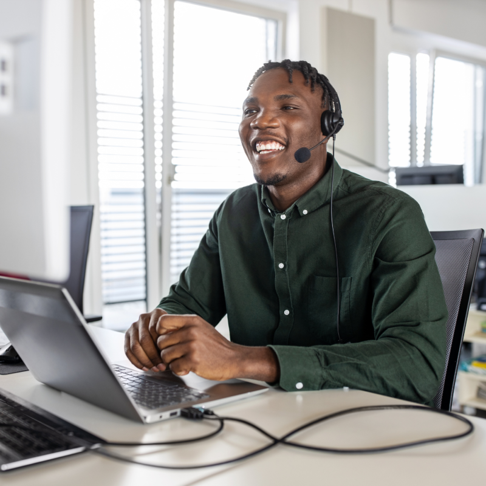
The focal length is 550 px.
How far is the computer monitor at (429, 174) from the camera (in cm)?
309.6
